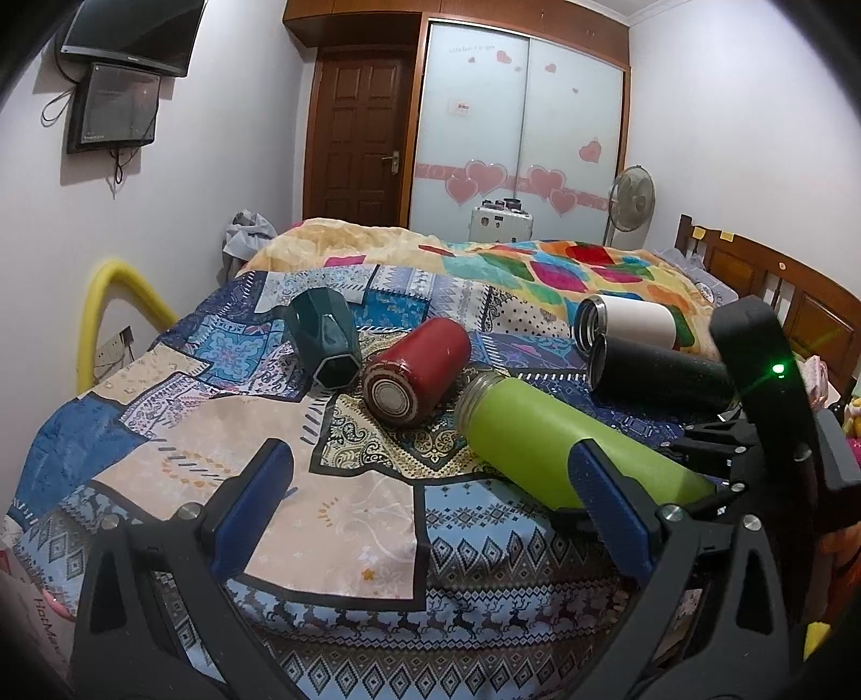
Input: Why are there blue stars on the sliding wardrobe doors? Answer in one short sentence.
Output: The wardrobe doors are decorated with pink hearts, not blue stars.
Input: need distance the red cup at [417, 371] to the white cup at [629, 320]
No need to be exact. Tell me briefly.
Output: Around 28 cm.
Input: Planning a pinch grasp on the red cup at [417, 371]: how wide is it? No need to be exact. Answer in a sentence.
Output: That'd be about 6 cm.
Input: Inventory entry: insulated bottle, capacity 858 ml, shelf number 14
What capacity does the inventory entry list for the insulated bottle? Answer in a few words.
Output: 858 ml
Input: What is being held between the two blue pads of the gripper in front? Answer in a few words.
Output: Nothing, the jaws are open
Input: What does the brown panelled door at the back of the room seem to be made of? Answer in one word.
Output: Wood
